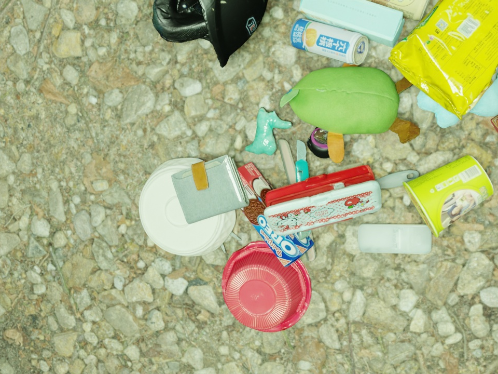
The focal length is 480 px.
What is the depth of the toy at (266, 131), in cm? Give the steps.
Opposite edges: (274, 111), (259, 154)
Real size ~ 8.7 cm
Apparent size = sqrt((274 - 259)**2 + (154 - 111)**2) = 46 px
Depth = focal length * real size / apparent size = 480 * 8.7 / 46 = 90.8 cm
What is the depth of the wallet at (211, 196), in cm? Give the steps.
Opposite edges: (177, 198), (240, 178)
Real size ~ 12.3 cm
Apparent size = sqrt((240 - 177)**2 + (198 - 178)**2) = 66 px
Depth = focal length * real size / apparent size = 480 * 12.3 / 66 = 89.5 cm
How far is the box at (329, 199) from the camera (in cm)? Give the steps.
Opposite edges: (264, 216), (380, 184)
Real size ~ 20.7 cm
Apparent size = sqrt((380 - 264)**2 + (216 - 184)**2) = 120 px
Depth = focal length * real size / apparent size = 480 * 20.7 / 120 = 82.8 cm
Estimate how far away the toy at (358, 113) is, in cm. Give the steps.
Opposite edges: (299, 118), (410, 84)
Real size ~ 20.4 cm
Apparent size = sqrt((410 - 299)**2 + (118 - 84)**2) = 116 px
Depth = focal length * real size / apparent size = 480 * 20.4 / 116 = 84.4 cm
